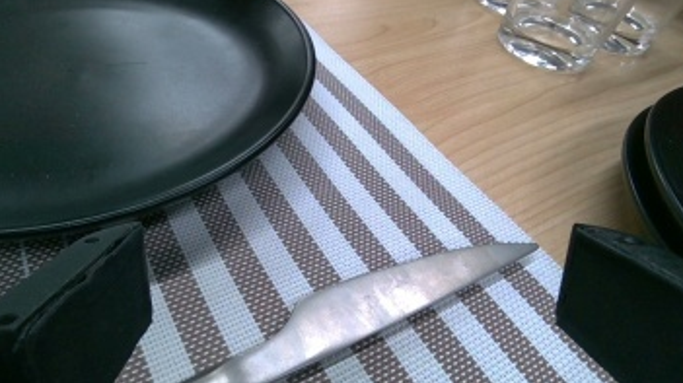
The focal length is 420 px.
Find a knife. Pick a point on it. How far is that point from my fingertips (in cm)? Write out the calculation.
Where the fingertips would meet: at (350, 241), depth: about 11.4 cm
Knife: at (347, 312), depth: about 13.6 cm
Ahead = object depth - fingertip depth = 13.6 - 11.4 = 2.2 cm
Right of the fingertips: about 0.1 cm
Down from the fingertips: about 2.4 cm
Straight-line distance = sqrt(ahead^2 + right^2 + down^2) = sqrt(2.2^2 + 0.1^2 + 2.4^2) = 3.3 cm
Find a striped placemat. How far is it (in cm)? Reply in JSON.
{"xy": [351, 201], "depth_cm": 17.6}
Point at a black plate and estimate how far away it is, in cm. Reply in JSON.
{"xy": [98, 92], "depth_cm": 19.1}
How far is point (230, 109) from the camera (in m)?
0.190
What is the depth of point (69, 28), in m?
0.219
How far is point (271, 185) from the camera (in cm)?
17.6
